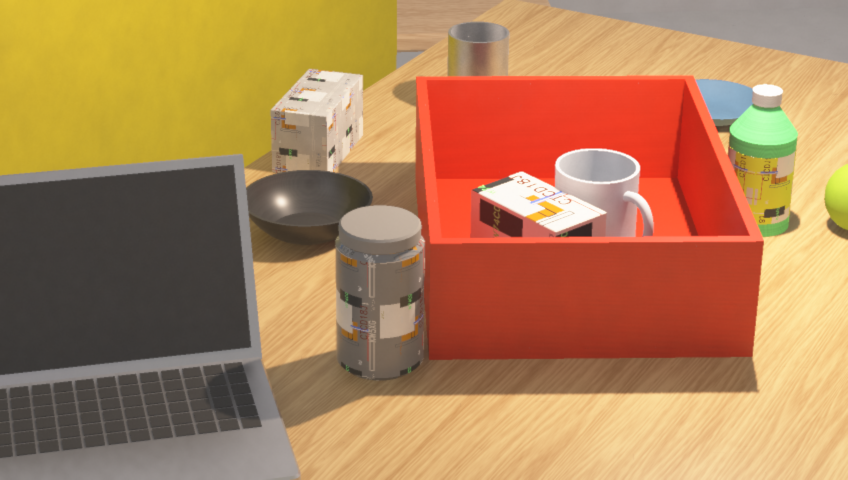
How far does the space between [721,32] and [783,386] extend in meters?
2.68

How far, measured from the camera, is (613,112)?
6.902ft

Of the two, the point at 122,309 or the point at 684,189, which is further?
the point at 684,189

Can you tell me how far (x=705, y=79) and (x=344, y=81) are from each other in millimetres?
460

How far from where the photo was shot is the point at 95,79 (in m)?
2.19

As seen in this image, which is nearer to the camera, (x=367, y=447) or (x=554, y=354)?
(x=367, y=447)

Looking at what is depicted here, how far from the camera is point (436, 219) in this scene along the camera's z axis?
1775mm

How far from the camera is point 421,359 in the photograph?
1.77 metres

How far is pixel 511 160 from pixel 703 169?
238 mm

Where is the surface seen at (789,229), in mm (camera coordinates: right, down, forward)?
(384, -11, 2036)

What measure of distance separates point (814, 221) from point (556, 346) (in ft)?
1.36

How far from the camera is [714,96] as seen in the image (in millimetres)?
2342

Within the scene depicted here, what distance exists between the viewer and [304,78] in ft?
7.21

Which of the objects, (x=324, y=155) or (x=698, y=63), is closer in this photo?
(x=324, y=155)

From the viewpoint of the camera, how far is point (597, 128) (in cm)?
211.2

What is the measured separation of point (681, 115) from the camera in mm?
2108

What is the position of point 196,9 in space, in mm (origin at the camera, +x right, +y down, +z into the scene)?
(-273, -277, 2332)
